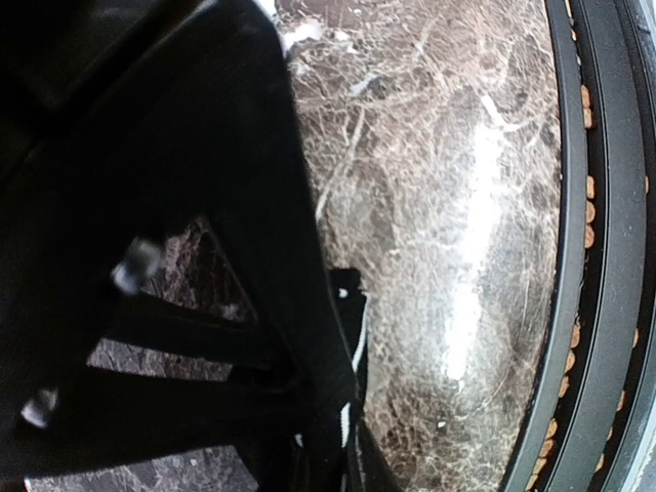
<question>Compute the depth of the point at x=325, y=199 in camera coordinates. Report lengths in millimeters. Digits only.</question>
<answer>104</answer>
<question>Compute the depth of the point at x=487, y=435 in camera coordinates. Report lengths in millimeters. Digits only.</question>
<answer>91</answer>
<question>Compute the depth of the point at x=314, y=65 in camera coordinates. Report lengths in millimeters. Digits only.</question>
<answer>108</answer>
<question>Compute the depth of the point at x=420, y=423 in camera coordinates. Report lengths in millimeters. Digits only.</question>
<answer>95</answer>
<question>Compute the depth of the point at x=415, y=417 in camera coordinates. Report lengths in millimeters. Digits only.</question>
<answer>95</answer>
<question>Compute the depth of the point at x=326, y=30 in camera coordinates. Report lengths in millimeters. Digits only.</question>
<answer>109</answer>
